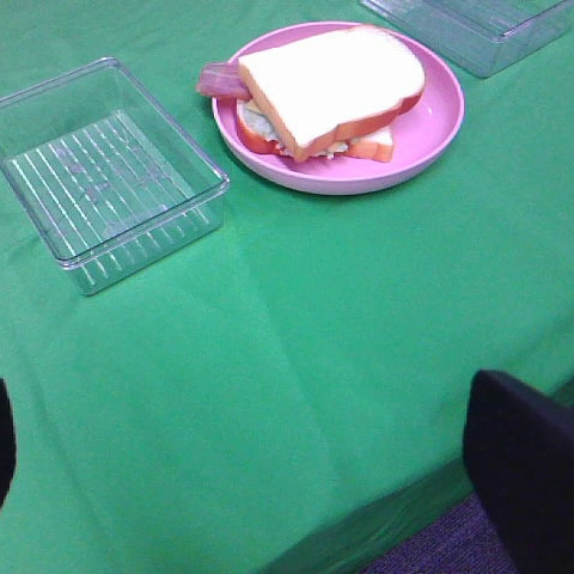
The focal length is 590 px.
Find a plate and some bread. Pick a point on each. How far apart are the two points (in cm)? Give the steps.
Plate: pixel (425, 130), depth: about 50.5 cm
Bread: pixel (327, 89), depth: about 47.8 cm
Gap across the image: about 9.2 cm
Depth gap = 50.5 - 47.8 = 2.7 cm
Total distance = sqrt(gap across the image^2 + depth gap^2) = sqrt(9.2^2 + 2.7^2) = 9.6 cm
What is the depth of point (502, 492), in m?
0.108
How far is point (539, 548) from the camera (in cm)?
9.7
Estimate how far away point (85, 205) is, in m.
0.479
